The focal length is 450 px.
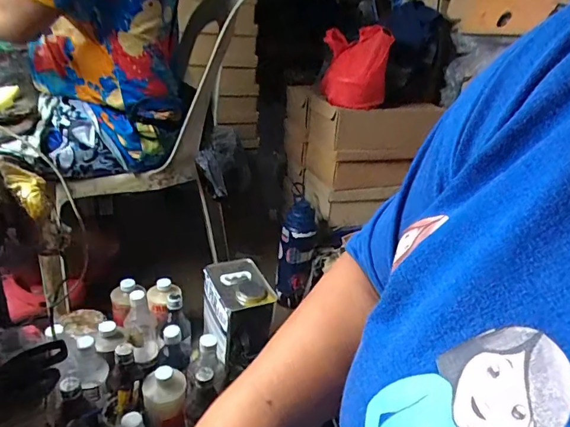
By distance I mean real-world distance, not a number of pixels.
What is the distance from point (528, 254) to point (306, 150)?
1.09 metres

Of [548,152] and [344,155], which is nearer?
[548,152]

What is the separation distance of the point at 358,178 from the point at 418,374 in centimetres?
101.3

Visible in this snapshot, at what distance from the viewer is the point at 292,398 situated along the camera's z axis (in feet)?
1.01

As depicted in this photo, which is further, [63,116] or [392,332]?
[63,116]

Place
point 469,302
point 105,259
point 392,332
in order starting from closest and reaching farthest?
point 469,302 < point 392,332 < point 105,259

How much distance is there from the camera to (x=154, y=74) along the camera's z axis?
0.90 meters

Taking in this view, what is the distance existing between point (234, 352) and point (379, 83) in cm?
70.1

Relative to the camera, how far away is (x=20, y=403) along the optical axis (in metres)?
0.48

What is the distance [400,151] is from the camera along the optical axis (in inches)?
47.31

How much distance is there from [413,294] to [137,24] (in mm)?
794

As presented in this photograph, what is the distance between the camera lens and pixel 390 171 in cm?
120.2

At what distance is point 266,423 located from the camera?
0.30 meters

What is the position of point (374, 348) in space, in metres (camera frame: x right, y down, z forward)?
(0.042, 0.064, 0.212)

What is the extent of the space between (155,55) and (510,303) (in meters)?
0.87

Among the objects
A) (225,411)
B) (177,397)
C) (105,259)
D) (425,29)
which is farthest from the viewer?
(105,259)

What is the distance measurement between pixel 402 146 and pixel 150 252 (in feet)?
2.57

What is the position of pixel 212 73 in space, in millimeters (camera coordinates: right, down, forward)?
(-152, -293, 944)

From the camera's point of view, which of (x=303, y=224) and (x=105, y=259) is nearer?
(x=303, y=224)

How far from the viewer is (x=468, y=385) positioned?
16.4 cm

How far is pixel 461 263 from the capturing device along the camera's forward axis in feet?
0.61

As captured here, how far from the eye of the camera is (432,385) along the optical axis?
0.17m

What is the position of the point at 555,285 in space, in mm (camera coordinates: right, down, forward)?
(96, 26, 160)
